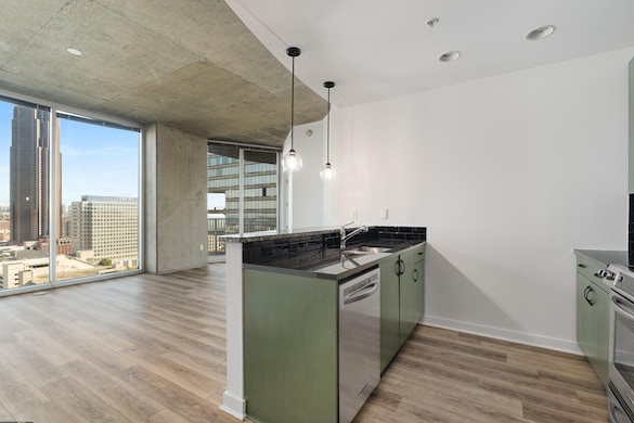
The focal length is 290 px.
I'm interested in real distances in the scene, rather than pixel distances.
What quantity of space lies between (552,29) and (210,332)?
407cm

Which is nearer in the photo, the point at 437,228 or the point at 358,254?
the point at 358,254

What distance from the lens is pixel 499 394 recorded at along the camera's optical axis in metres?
2.04

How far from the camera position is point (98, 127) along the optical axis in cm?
517

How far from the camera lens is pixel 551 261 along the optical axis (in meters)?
2.81

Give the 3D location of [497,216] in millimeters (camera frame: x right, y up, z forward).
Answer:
(1861, -52, 3040)

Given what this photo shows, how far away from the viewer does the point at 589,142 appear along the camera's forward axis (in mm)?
2688

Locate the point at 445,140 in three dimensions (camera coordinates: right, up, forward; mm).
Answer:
(1445, 794, 3306)

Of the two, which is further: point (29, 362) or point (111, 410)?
point (29, 362)

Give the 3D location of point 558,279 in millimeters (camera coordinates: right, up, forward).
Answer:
(2269, -639, 2783)

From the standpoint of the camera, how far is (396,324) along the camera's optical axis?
2.42 metres

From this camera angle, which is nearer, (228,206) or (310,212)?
(310,212)

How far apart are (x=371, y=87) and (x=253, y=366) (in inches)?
120

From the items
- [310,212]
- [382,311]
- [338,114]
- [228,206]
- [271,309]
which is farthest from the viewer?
[228,206]

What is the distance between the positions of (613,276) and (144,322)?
13.5 feet

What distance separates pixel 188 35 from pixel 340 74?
156cm

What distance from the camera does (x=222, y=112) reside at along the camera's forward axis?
5.08 metres

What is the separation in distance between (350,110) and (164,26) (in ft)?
7.45

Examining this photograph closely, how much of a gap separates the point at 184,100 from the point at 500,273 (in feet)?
15.9

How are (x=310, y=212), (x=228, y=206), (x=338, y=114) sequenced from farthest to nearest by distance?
(x=228, y=206), (x=310, y=212), (x=338, y=114)

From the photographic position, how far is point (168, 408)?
184 centimetres

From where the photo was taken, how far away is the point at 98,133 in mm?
5184

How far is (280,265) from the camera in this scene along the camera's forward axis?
69.9 inches
